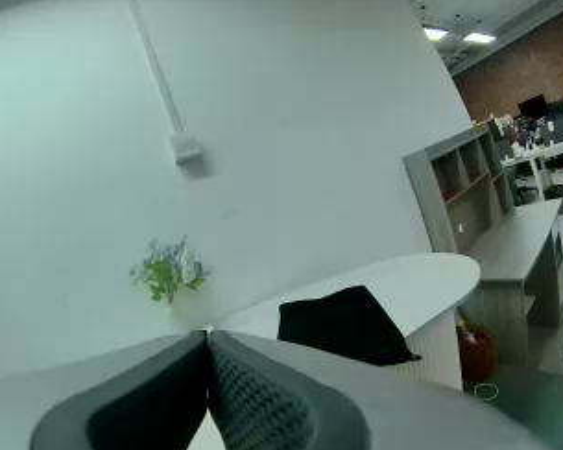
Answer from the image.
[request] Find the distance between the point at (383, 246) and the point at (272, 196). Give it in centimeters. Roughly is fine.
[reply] Just about 60 cm.
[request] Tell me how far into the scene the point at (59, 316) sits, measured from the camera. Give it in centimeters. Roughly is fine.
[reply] Somewhere near 67 cm.
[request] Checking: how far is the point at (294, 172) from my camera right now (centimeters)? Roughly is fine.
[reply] 112 cm or so.
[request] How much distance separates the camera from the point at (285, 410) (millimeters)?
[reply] Depth: 73 mm.
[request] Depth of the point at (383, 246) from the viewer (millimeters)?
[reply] That's 1317 mm.
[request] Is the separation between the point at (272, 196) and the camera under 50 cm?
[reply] No.
